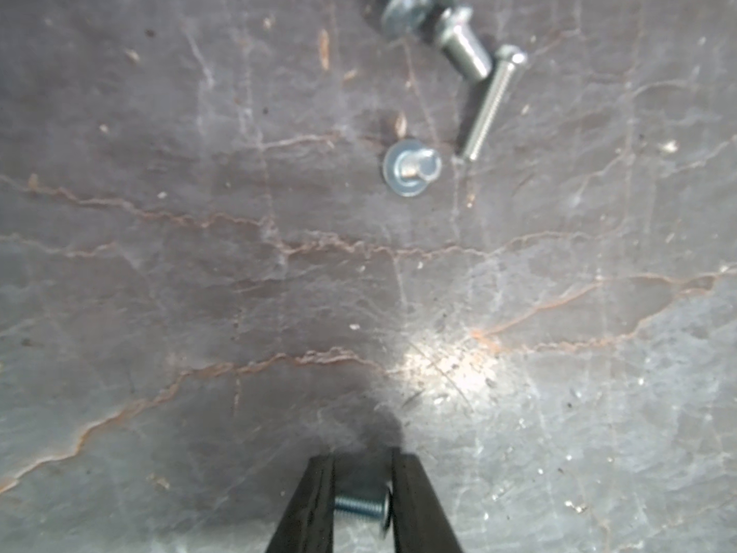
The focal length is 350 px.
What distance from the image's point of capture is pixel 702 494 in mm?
121

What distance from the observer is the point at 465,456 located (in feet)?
0.329

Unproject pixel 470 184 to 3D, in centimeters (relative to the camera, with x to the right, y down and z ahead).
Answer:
(2.4, -2.0, 8.4)

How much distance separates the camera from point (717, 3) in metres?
0.084

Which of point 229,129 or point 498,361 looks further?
point 498,361

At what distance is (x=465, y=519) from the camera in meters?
0.105

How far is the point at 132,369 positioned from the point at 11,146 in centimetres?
4.9

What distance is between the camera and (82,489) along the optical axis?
83mm

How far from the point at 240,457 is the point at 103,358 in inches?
1.56

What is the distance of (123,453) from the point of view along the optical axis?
0.272 ft

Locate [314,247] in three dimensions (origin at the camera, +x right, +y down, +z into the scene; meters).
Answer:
(-0.013, -0.006, 0.080)

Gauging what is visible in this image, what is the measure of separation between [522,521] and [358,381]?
71 millimetres

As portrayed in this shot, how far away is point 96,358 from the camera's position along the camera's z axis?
0.077 metres

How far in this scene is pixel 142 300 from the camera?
7.6cm

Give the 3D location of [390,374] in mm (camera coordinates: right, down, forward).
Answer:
(6, 24, 91)

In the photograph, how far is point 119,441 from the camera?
8.2 cm

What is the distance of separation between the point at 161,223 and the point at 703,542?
199mm

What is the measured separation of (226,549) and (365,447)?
47 millimetres

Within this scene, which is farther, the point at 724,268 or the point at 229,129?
the point at 724,268
